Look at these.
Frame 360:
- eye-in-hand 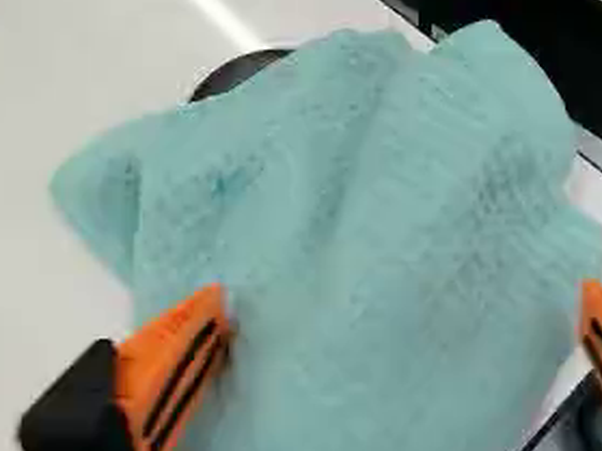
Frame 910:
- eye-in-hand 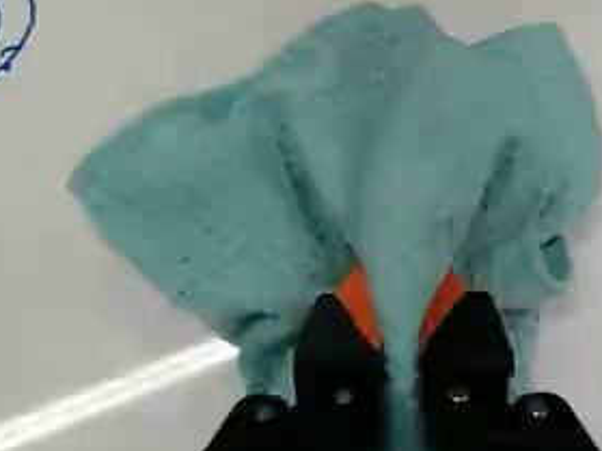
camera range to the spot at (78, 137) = 258 millimeters
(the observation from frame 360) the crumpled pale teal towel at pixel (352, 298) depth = 155 millimeters
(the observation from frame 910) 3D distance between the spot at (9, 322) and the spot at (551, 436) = 206 millimeters
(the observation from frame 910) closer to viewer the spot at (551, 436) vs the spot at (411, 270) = the spot at (551, 436)
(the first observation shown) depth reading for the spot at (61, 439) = 119 millimeters
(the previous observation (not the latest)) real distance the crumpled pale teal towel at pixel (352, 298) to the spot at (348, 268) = 10 millimeters
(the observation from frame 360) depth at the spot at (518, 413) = 170 millimeters
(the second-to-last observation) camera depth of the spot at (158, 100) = 280 millimeters
